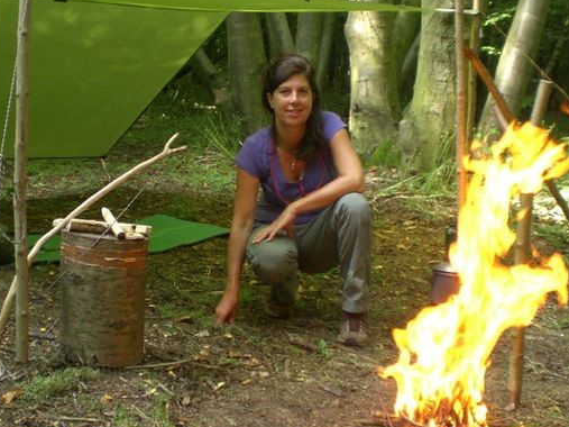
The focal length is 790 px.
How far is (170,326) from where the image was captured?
10.3 ft

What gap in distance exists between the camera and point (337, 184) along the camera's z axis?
3.09m

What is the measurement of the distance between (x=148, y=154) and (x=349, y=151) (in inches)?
189

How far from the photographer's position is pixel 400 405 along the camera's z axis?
2387 mm

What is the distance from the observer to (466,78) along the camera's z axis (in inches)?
113

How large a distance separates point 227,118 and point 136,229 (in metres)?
5.73

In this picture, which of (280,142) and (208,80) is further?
(208,80)

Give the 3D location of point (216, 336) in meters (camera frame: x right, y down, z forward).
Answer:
(-0.27, 0.49, 3.12)

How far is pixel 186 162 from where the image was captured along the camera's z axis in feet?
23.4

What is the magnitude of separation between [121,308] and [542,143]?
1463 mm

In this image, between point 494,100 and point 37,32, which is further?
point 37,32

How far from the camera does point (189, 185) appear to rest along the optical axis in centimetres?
620

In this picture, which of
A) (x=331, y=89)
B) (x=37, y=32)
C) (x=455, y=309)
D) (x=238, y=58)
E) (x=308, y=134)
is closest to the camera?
(x=455, y=309)

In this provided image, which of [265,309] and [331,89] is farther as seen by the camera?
[331,89]

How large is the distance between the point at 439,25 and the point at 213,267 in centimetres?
281

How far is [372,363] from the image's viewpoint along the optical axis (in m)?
3.02

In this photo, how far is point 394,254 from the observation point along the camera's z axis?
461 cm

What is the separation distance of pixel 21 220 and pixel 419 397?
1341 mm

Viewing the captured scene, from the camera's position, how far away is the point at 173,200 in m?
5.63

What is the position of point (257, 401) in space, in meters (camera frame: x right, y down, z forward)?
(-0.09, 0.61, 2.59)

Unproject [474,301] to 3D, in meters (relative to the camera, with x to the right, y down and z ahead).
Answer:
(0.58, 0.27, 2.48)

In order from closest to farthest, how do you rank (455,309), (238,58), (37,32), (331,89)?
(455,309)
(37,32)
(238,58)
(331,89)

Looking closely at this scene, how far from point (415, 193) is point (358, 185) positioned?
269cm
